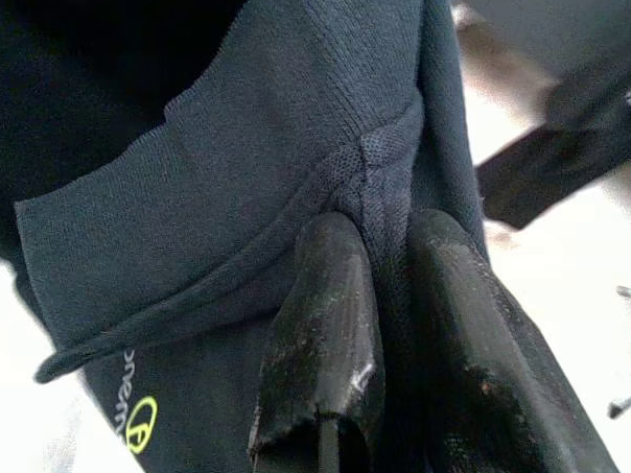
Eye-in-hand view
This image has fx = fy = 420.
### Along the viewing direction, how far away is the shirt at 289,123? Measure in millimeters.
102 mm

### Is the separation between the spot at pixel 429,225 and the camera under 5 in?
yes

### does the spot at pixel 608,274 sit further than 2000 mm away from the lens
no

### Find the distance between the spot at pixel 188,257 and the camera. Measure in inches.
5.4 in

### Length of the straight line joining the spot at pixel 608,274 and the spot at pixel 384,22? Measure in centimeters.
140.5 cm

